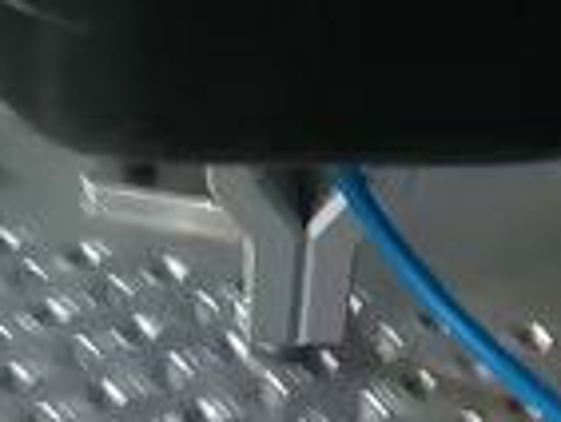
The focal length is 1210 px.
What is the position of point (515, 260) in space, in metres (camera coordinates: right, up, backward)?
(0.052, -0.011, -0.275)

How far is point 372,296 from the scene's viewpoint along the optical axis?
26.4cm

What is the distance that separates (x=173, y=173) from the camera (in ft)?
0.952

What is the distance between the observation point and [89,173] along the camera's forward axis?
11.36 inches

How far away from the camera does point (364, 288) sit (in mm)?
266

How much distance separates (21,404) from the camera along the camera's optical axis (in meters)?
0.236

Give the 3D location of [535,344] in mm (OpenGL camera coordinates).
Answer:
(53, -28, -257)

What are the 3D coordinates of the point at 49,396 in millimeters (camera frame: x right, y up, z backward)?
(-46, -37, -238)

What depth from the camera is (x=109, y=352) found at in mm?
249

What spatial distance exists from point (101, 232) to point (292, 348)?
0.188ft

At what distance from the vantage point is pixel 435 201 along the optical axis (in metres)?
0.292

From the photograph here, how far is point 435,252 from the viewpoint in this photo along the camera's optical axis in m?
0.277

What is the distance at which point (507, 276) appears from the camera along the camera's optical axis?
271 millimetres
